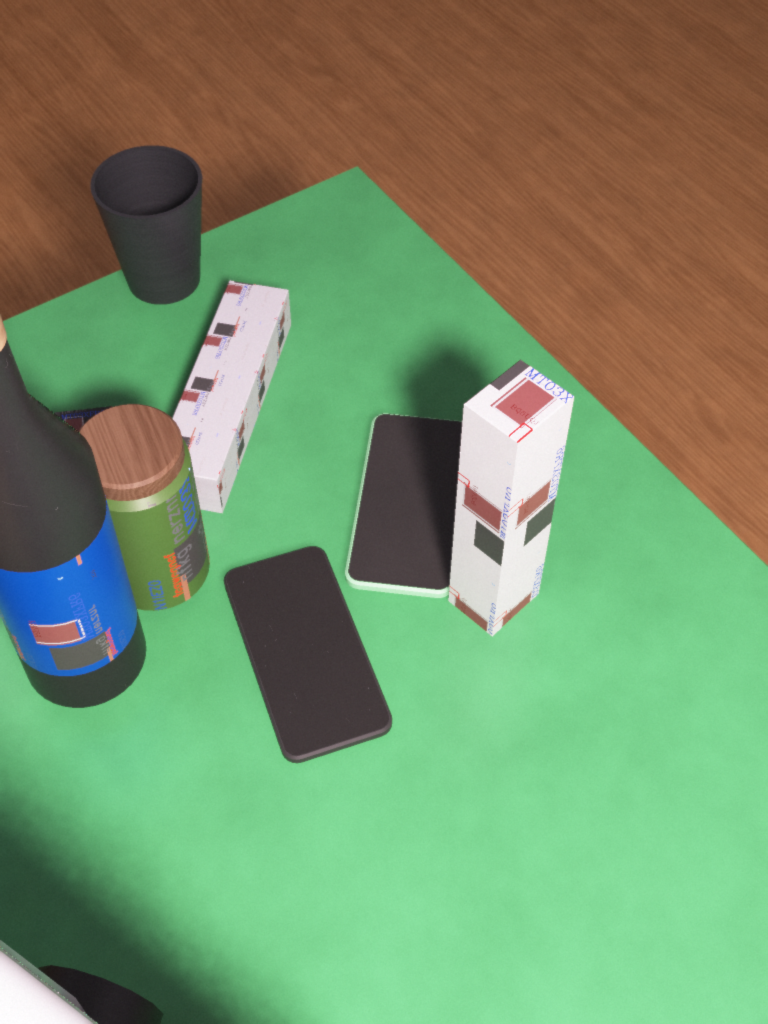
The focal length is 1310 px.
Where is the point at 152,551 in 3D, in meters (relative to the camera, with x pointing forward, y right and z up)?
(0.788, -0.139, -0.024)

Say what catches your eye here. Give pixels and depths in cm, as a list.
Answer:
- phone (306, 654): 81.8 cm
- jar (151, 502): 75.5 cm

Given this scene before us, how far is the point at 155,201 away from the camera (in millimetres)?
1004

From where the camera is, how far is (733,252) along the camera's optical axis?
2.377m

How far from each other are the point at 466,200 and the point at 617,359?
47.0 cm

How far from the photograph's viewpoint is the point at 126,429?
30.07 inches

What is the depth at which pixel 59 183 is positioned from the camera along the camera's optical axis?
2484 mm

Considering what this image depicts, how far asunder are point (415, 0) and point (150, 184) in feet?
6.742

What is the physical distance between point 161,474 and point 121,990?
0.946 feet

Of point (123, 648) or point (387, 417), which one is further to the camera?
point (387, 417)

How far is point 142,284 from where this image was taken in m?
0.992

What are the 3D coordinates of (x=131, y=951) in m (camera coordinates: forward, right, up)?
(0.717, -0.138, -0.240)

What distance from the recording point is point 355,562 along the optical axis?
859 millimetres

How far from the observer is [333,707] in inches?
31.35

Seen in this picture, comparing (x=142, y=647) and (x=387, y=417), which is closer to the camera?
(x=142, y=647)

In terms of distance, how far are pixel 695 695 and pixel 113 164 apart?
1.840ft

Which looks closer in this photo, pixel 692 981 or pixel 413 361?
pixel 692 981

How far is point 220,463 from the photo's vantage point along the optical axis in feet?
2.853
